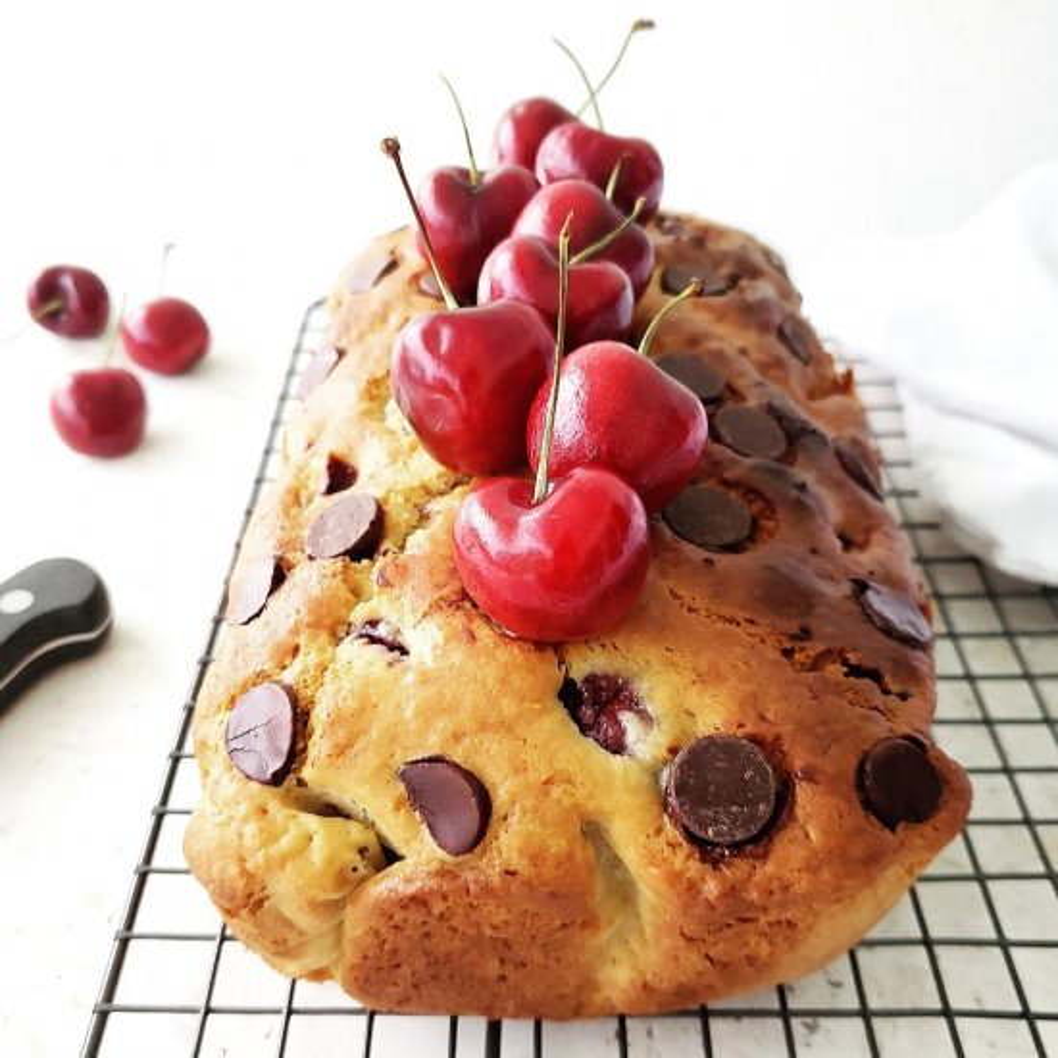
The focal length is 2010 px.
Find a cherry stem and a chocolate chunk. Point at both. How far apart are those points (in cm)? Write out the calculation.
Cherry stem: at (556, 364), depth ~ 28.8 cm
Chocolate chunk: at (722, 789), depth ~ 29.2 cm
Offset in the image plane ~ 6.6 cm
Depth offset = 29.2 - 28.8 = 0.4 cm
Total distance = sqrt(offset in the image plane**2 + depth offset**2) = sqrt(6.6**2 + 0.4**2) = 6.6 cm
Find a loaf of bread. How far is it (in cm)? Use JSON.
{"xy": [578, 747], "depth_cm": 29.8}
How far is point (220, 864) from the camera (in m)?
0.299
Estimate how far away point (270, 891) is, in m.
0.297
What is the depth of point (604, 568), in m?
0.286
